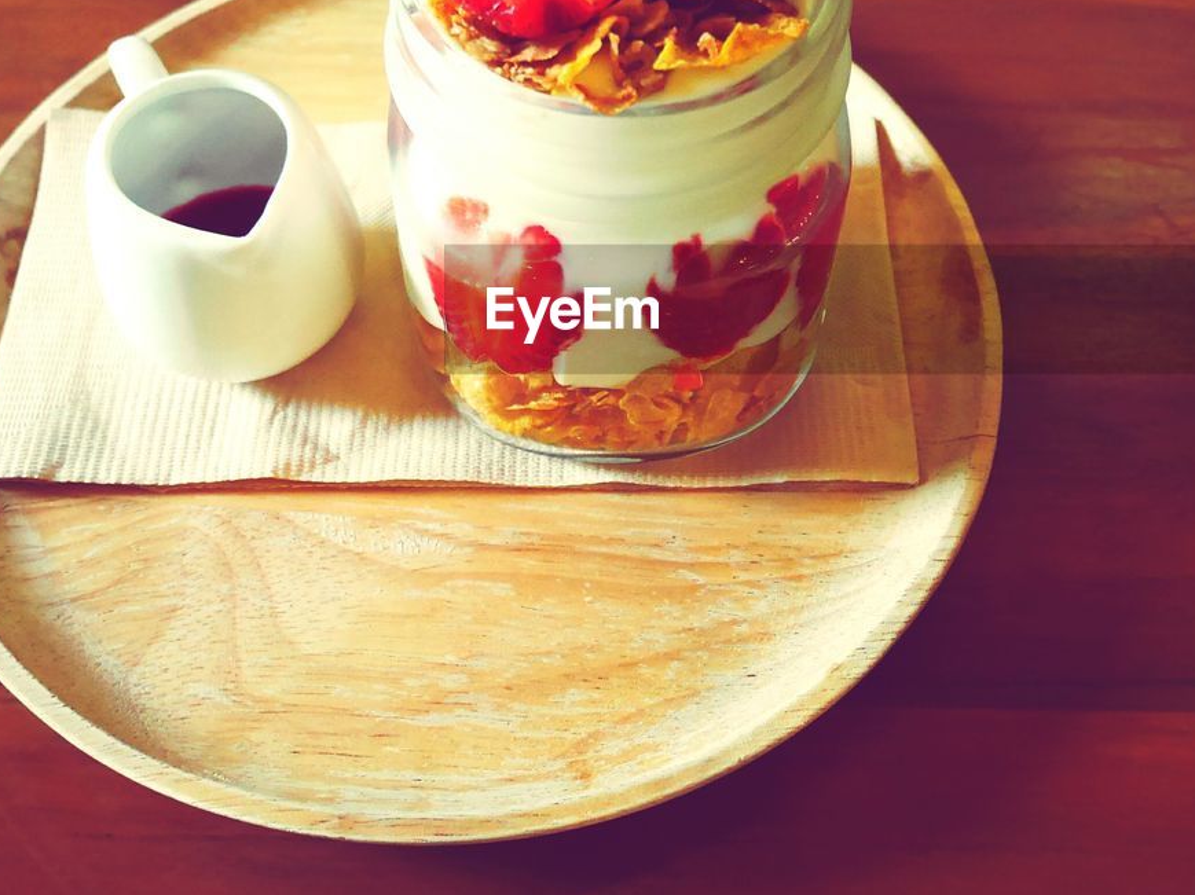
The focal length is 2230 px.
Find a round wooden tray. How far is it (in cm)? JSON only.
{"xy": [424, 580], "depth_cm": 40.4}
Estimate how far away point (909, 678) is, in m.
0.41
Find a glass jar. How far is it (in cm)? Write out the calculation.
Position in the image: (618, 228)
Endpoints: (395, 212), (834, 238)
Apparent span = √((834 − 395)² + (238 − 212)²) = 440 px
True span ≈ 7.6 cm
Depth = focal length × true span / apparent span = 2230 × 7.6 / 440 = 38.5 cm
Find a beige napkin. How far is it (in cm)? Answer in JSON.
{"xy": [385, 374], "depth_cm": 42.9}
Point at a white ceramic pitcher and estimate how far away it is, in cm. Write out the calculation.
Position in the image: (212, 268)
Endpoints: (135, 36), (279, 370)
Apparent span = √((279 − 135)² + (370 − 36)²) = 364 px
True span ≈ 6.7 cm
Depth = focal length × true span / apparent span = 2230 × 6.7 / 364 = 41.0 cm
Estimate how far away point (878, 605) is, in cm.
39.9
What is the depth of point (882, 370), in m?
0.43
